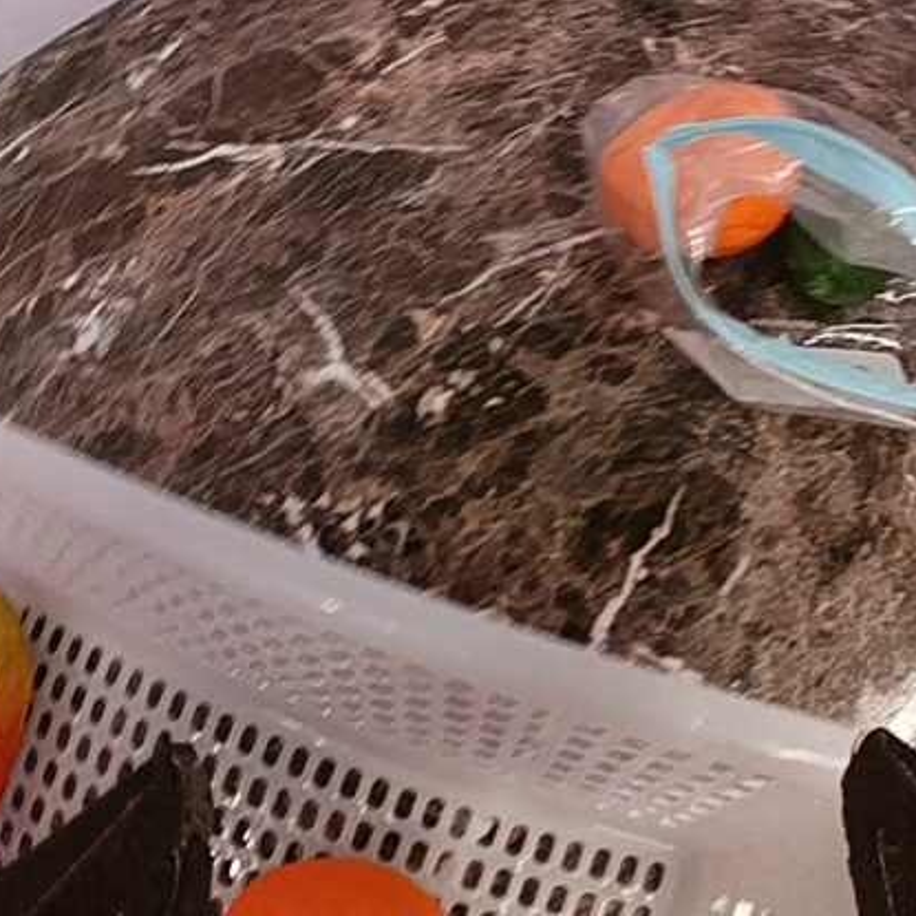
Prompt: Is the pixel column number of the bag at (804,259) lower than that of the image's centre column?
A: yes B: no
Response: B: no

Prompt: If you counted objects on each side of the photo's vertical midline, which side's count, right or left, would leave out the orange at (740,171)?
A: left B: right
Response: A: left

